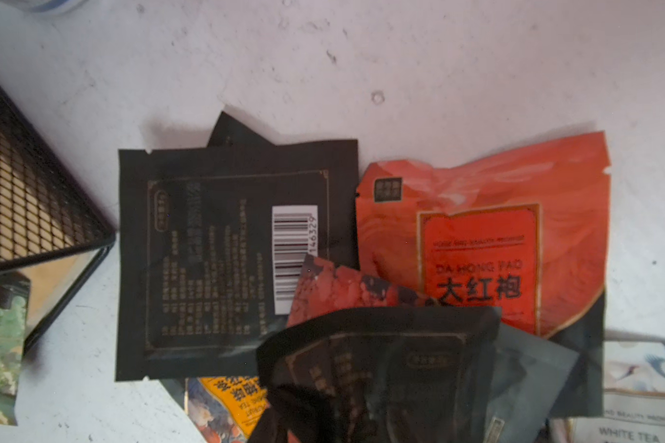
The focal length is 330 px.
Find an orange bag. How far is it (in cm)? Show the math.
Location: (489, 232)
Endpoints: (385, 279), (604, 273)
Span in pixels = √((604 - 385)² + (279 - 273)²) = 219 px
Actual span ≈ 6.8 cm
Distance from the camera = focal length · actual span / span in pixels = 330 · 6.8 / 219 = 10.2 cm
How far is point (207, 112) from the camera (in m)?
0.129
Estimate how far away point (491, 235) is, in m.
0.105
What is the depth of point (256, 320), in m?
0.120
